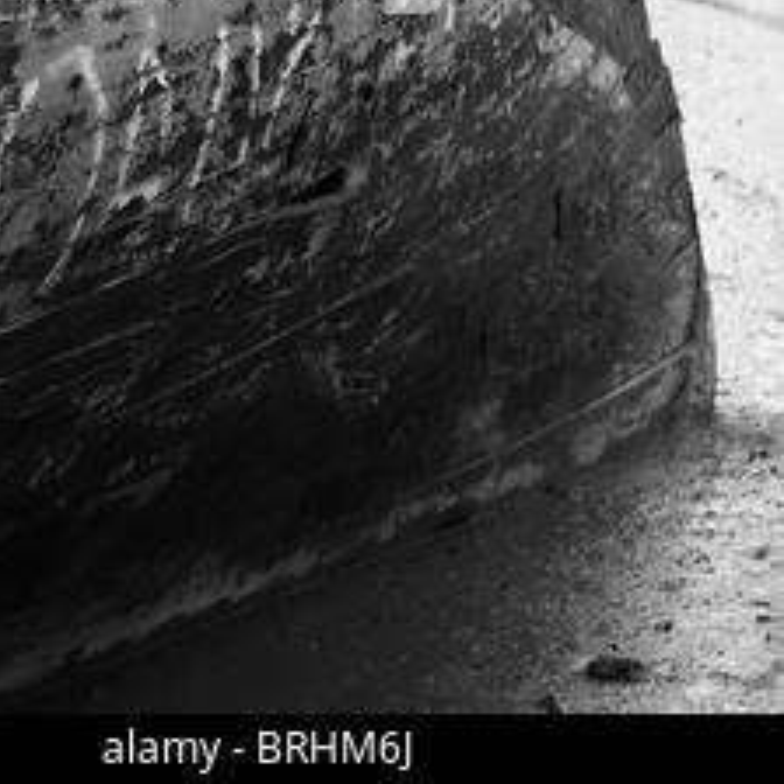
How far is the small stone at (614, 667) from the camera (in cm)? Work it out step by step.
Opposite edges: (584, 668), (645, 670)
Actual size: about 10.4 cm
Size in pixels = sqrt((645 - 584)^2 + (670 - 668)^2) = 61 px
Focal length: about 5900 px
Depth = focal length * actual size / size in pixels = 5900 * 10.4 / 61 = 1005.9 cm
